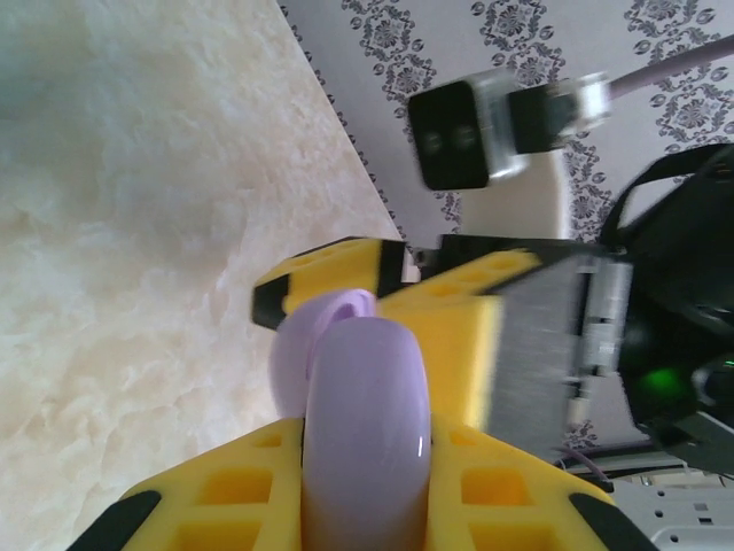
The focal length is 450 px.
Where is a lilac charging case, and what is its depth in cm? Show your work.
Location: (365, 425)
Edge pixels: (304, 429), (429, 414)
Span in pixels = √((429 - 304)² + (429 - 414)²) = 126 px
Real span ≈ 1.9 cm
Depth = focal length × real span / span in pixels = 450 × 1.9 / 126 = 6.8 cm
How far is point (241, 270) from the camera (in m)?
0.317
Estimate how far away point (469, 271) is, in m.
0.131
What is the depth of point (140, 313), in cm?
24.2
